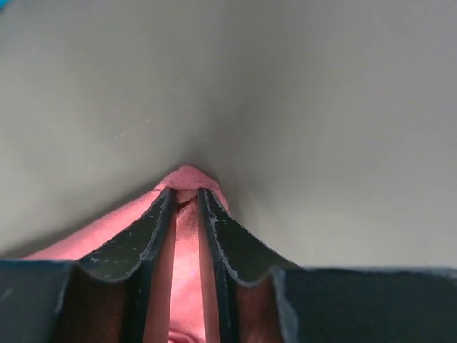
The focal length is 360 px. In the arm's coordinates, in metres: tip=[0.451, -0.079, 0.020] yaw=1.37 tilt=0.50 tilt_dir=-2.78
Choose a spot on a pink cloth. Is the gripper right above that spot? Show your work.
Pink cloth: at (187, 339)
Where the gripper would land: (186, 191)
Error right in the picture ≈ 0.005 m
Error up in the picture ≈ -0.078 m
Picture right, in the arm's axes = (cos(yaw), sin(yaw)) = (cos(1.37), sin(1.37)) = (0.199, 0.980)
Picture up, in the arm's axes = (-sin(yaw), cos(yaw)) = (-0.980, 0.199)
Move = error right · picture right + error up · picture up = 0.005 · (0.199, 0.980) + (-0.078) · (-0.980, 0.199) = (0.077, -0.011) m
New position = tip + move = (0.451, -0.079) + (0.077, -0.011) = (0.528, -0.090) m
Distance to move = √(0.077² + (-0.011)²) = 0.078 m
Lined up (within 0.02 m)? 0.078 ≥ 0.02, so no
